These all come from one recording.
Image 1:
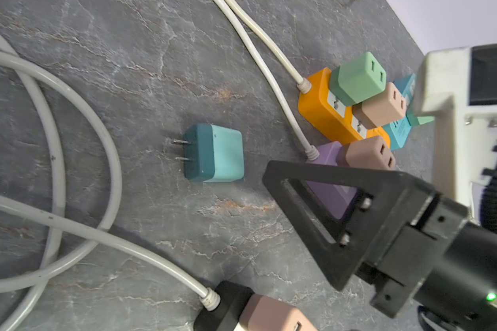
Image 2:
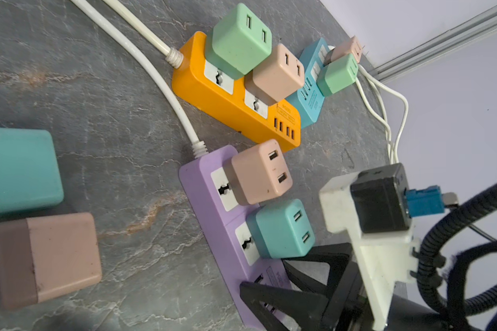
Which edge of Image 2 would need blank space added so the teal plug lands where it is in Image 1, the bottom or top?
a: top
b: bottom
b: bottom
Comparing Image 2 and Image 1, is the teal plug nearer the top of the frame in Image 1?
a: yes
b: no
a: yes
